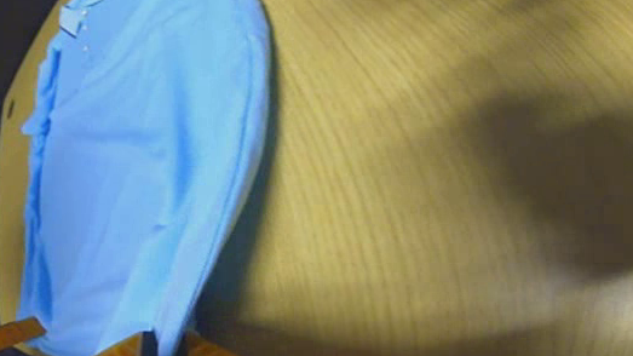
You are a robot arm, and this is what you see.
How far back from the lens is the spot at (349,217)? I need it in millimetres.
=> approx. 147 millimetres
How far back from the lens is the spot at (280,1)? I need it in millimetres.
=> approx. 187 millimetres
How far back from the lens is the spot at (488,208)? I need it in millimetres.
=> approx. 116 millimetres
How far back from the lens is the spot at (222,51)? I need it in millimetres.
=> approx. 199 millimetres
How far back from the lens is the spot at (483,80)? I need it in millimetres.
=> approx. 123 millimetres
